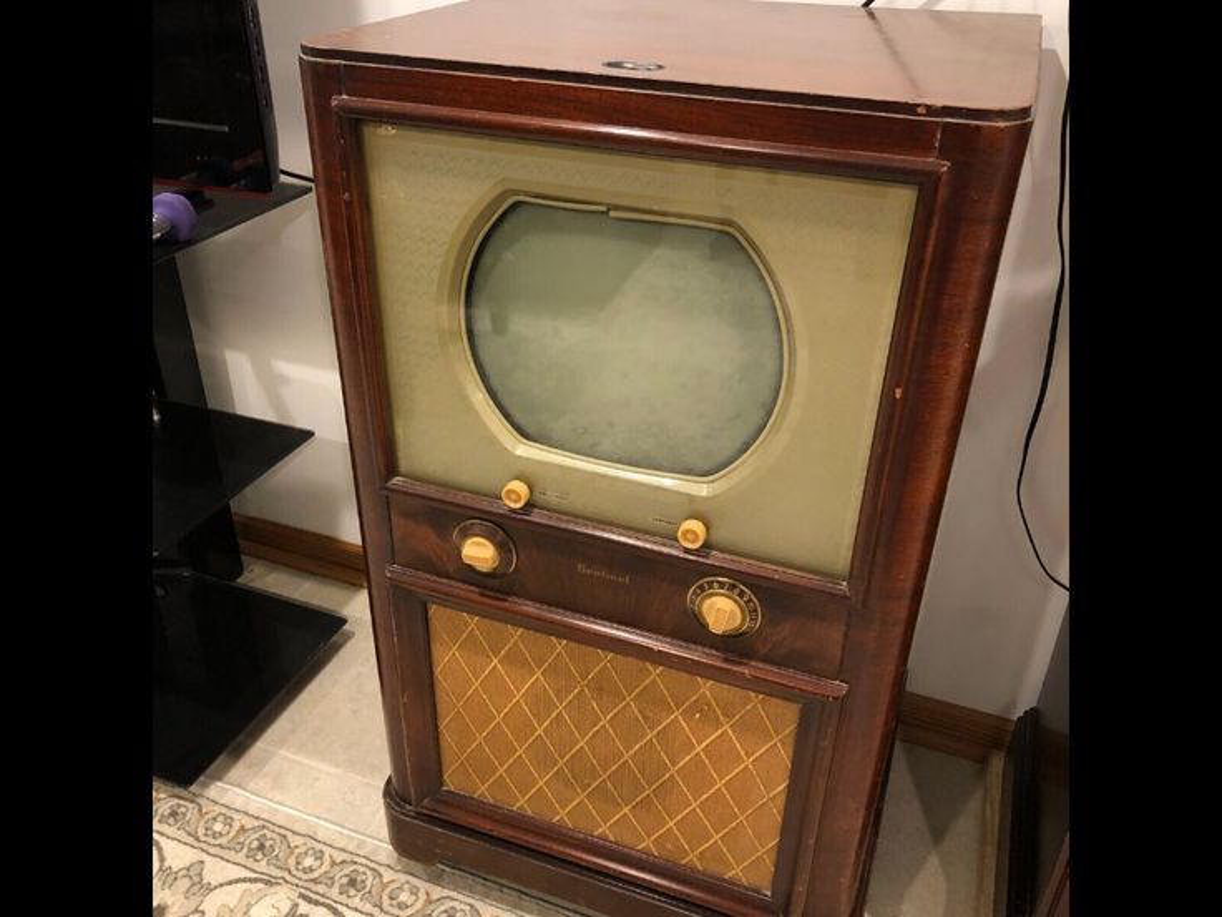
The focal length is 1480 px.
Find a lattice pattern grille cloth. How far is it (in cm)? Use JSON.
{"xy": [611, 745], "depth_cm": 166.4}
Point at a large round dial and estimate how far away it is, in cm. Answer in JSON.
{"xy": [724, 607], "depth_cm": 147.8}
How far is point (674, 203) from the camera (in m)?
1.337
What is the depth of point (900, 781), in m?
2.097
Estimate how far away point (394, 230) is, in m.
1.431
